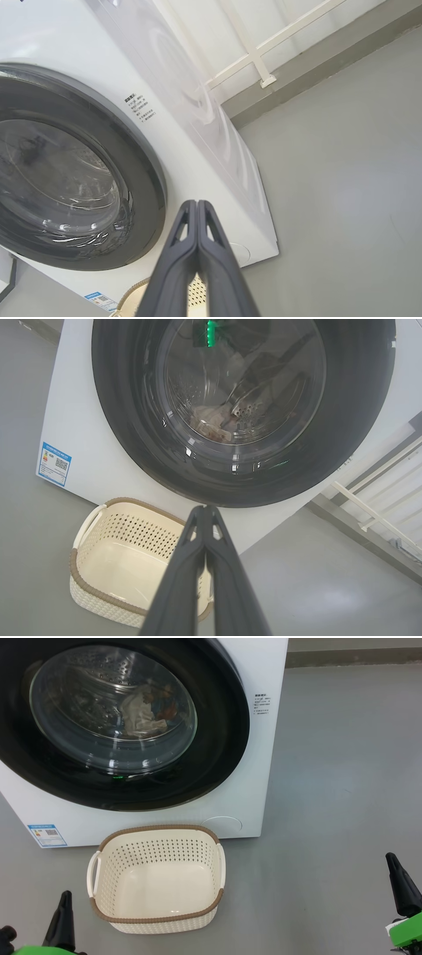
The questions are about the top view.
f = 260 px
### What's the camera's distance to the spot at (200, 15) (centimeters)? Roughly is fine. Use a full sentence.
The spot at (200, 15) lies at roughly 107 centimeters from the camera.

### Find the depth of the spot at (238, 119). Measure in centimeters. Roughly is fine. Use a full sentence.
From where the picture was taken, the spot at (238, 119) is about 117 centimeters away.

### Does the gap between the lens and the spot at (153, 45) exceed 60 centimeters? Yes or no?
No.

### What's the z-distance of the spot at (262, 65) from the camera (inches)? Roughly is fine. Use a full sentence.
In this image, the depth of the spot at (262, 65) is roughly 45 inches.

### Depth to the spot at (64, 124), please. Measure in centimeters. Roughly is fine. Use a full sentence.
In this image, the depth of the spot at (64, 124) is roughly 38 centimeters.

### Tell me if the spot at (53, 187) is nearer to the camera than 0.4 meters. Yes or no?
No.

